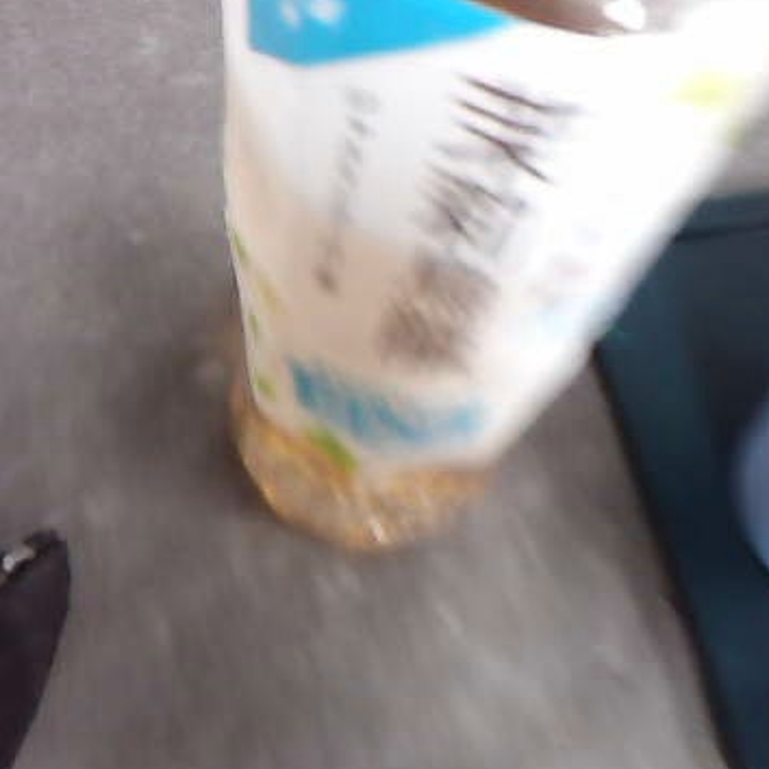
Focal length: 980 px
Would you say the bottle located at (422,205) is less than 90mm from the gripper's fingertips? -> yes
